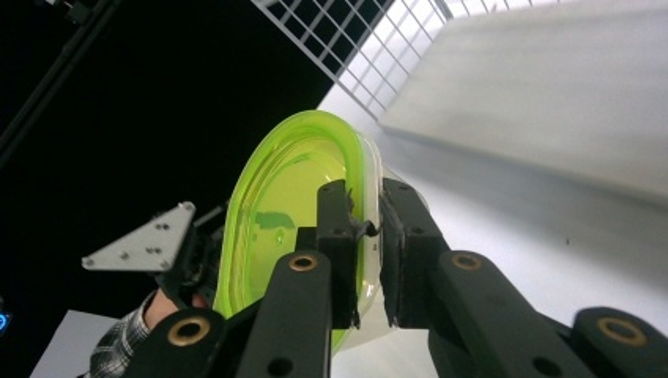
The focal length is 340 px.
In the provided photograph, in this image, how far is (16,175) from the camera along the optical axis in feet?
3.057

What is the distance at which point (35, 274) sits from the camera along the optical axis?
104.1 centimetres

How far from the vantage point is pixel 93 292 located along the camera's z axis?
114.1 cm

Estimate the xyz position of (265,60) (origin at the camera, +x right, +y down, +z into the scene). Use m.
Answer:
(-0.220, -0.414, 1.106)

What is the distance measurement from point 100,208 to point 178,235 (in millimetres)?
951

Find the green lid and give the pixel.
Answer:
(295, 205)

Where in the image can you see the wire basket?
(355,40)

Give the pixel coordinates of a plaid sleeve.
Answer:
(109, 355)

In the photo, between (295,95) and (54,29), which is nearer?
(54,29)

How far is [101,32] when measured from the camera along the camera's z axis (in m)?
0.906

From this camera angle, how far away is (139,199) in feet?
3.567

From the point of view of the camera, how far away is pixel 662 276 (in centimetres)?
17.7

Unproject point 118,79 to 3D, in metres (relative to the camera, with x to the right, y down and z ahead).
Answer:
(-0.604, -0.307, 0.957)

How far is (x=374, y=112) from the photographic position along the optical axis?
440 millimetres

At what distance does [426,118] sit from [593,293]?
205 millimetres

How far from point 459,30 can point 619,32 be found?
0.530 ft

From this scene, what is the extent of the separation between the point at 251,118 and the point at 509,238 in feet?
3.363

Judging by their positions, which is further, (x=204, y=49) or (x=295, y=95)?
(x=295, y=95)

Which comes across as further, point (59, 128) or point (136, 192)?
point (136, 192)

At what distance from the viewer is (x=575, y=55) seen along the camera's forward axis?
257 mm
